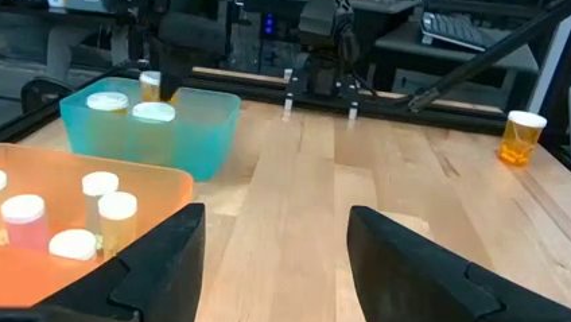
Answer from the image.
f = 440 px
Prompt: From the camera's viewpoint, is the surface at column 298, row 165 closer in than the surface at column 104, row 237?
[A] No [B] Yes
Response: A

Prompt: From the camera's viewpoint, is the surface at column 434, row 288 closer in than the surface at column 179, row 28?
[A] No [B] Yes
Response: B

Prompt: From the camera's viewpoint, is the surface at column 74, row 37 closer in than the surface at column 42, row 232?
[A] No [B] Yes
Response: A

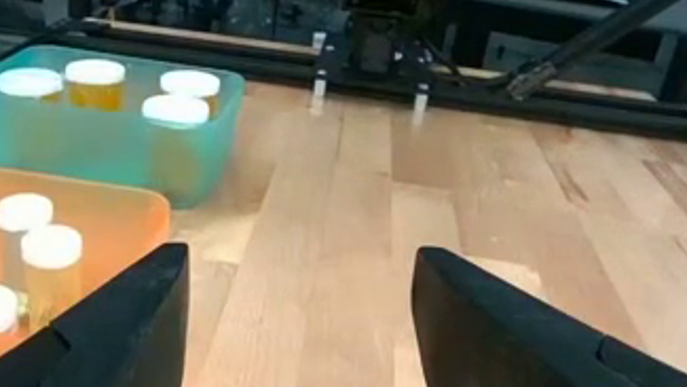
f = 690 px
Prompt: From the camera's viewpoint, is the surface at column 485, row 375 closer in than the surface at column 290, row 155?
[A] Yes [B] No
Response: A

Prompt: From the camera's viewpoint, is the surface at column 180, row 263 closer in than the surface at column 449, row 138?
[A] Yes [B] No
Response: A

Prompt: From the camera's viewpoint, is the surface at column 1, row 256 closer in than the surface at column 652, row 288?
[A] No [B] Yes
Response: B

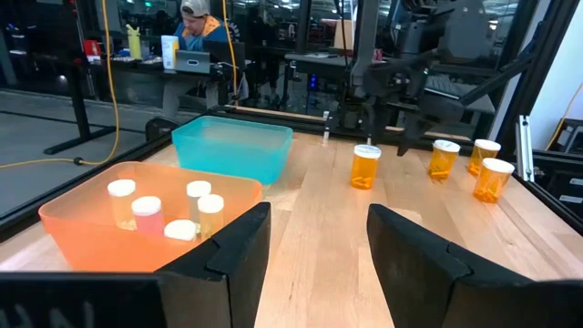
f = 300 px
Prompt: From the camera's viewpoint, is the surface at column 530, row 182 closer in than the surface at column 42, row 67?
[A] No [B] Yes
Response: B

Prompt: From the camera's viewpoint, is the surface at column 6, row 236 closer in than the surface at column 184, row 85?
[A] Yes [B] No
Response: A

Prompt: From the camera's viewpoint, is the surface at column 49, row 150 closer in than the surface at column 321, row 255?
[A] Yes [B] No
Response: B

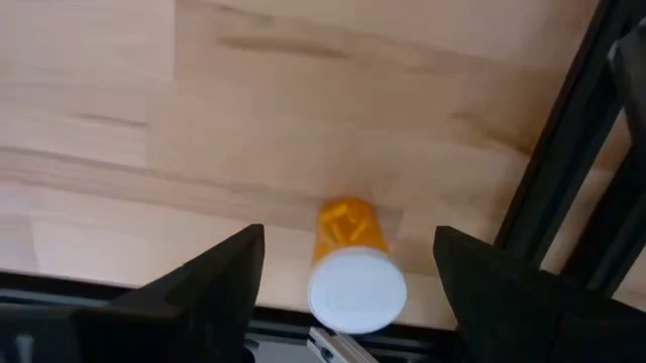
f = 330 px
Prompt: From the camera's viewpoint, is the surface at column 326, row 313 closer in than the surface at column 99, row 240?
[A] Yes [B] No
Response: A

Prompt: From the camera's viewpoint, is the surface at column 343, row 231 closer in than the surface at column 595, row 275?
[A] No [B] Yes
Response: B

